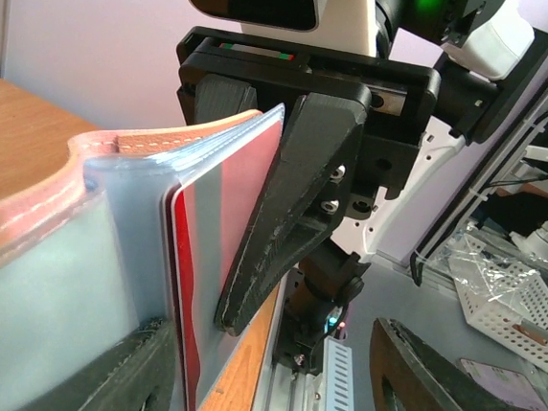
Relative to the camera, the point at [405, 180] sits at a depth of 15 cm.
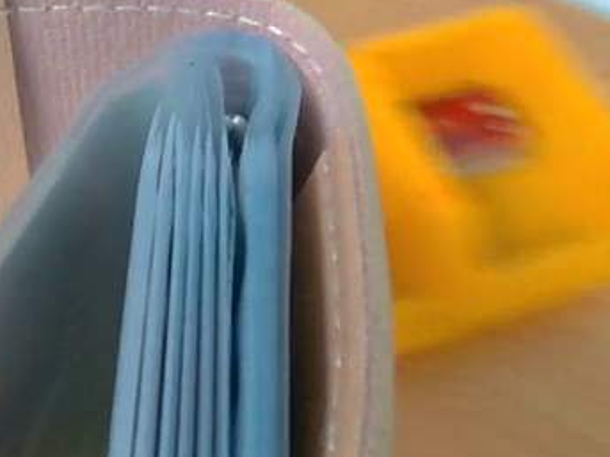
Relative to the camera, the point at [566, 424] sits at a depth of 39 cm.
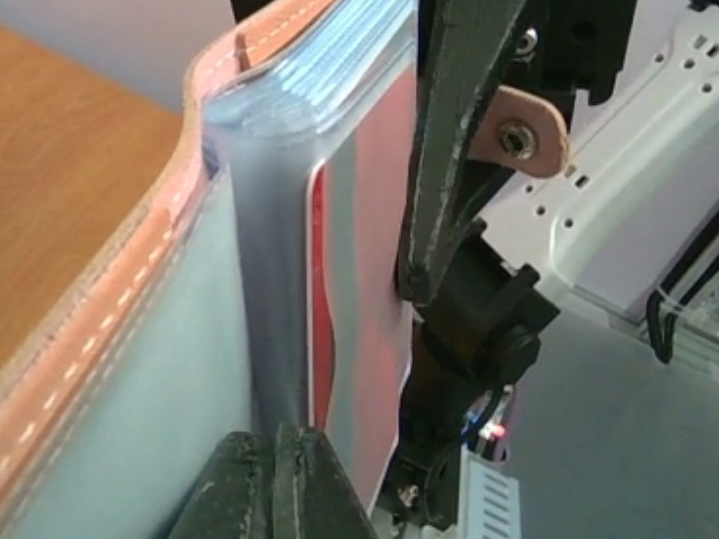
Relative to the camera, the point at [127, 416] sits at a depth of 7 cm.
